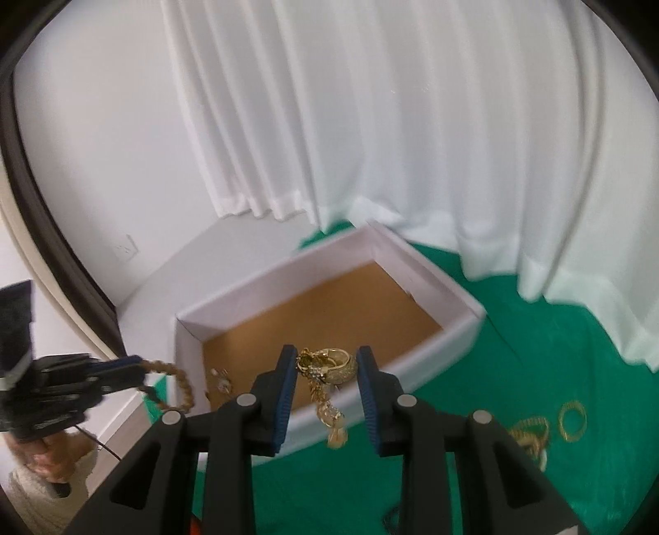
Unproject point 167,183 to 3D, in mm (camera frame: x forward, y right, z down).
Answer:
(819, -646, -403)

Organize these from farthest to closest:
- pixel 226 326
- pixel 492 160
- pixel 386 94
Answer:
pixel 226 326, pixel 386 94, pixel 492 160

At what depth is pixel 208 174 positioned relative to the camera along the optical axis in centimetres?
91.8

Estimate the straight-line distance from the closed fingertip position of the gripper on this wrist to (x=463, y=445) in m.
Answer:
0.08

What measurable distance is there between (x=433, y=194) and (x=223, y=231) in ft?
2.63

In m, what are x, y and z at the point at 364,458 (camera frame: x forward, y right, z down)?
(0.293, 0.055, 0.250)

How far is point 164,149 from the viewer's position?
2.473ft

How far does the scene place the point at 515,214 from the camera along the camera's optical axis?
1.235ft

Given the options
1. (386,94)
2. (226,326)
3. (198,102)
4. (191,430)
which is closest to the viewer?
(191,430)

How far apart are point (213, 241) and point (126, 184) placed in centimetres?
45.1

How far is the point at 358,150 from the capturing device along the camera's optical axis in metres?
0.56

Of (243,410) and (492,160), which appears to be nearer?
(243,410)

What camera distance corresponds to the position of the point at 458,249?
1.748 feet

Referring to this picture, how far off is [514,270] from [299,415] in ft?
1.70

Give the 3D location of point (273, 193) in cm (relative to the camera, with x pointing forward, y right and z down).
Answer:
(82.5, -18.3, -31.1)

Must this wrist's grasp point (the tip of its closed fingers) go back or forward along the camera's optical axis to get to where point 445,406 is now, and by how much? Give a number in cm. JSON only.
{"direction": "forward", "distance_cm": 19.1}

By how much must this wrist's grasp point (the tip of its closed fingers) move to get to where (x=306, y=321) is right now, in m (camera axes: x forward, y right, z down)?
(0.375, -0.041, 0.042)

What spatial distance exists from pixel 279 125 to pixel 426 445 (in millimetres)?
758

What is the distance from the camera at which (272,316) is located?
53.4cm

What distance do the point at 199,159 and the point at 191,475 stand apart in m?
1.12

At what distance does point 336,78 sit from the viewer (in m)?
0.43

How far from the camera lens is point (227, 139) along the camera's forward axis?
727 millimetres

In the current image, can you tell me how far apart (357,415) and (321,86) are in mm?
646

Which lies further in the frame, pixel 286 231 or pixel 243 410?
pixel 286 231

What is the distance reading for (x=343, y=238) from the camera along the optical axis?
1.704 feet

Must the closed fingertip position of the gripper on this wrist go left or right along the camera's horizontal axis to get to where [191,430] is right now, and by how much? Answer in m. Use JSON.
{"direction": "left", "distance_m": 0.043}

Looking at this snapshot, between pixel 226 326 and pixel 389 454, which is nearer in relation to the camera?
pixel 389 454
